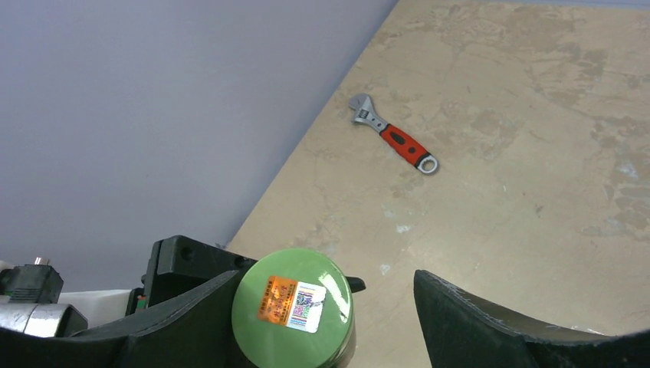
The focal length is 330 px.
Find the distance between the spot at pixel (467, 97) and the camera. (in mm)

568

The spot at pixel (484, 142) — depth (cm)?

52.2

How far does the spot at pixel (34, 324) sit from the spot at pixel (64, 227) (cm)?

54.1

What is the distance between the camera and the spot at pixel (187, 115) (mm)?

590

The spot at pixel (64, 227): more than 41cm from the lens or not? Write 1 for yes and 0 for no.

1

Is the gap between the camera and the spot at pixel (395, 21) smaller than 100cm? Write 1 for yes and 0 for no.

1

